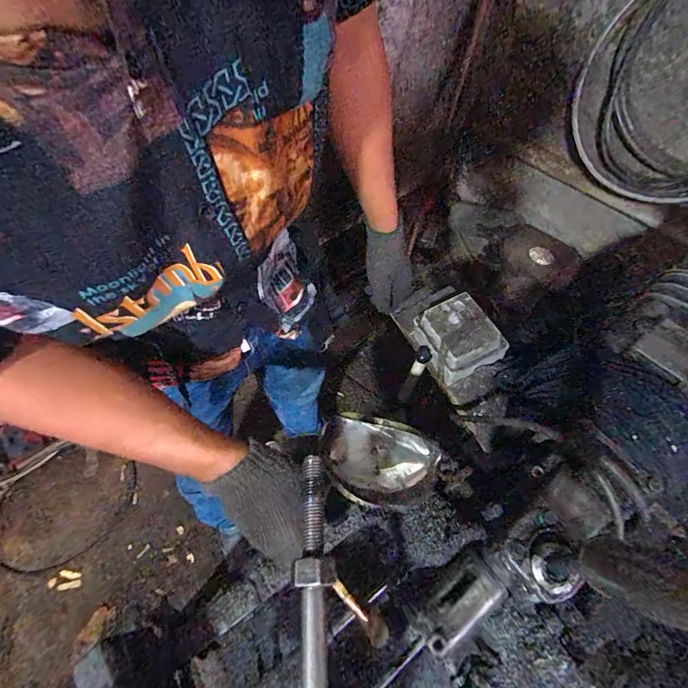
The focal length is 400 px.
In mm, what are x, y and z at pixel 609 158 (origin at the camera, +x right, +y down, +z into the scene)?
(723, -505, 1080)

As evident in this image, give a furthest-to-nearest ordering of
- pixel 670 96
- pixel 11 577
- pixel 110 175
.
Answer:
pixel 11 577 > pixel 670 96 > pixel 110 175

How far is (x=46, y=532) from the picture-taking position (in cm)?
116.7

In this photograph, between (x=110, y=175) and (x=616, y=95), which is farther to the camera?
(x=616, y=95)

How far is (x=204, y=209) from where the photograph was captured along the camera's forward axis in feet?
0.819

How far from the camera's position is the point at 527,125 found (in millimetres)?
1303

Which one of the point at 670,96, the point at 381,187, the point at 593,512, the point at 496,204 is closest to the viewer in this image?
the point at 593,512

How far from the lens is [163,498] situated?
1.189 m

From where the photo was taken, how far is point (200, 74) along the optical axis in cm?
19.8

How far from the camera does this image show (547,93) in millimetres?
1231

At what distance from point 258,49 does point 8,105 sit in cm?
11.8

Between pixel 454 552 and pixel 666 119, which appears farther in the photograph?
pixel 666 119

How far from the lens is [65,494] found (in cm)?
120.9

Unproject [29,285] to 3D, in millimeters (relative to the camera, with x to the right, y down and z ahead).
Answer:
(-183, -34, 231)

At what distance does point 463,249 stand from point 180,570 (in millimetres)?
1468

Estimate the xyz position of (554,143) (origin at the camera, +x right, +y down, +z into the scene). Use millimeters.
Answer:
(661, -630, 1242)

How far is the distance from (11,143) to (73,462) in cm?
135.6

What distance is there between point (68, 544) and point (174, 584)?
35.4 cm

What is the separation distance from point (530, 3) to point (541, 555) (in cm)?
150.0

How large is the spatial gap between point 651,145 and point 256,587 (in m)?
1.344

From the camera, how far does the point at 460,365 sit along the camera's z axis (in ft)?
2.019

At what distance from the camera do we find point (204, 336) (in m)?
0.435
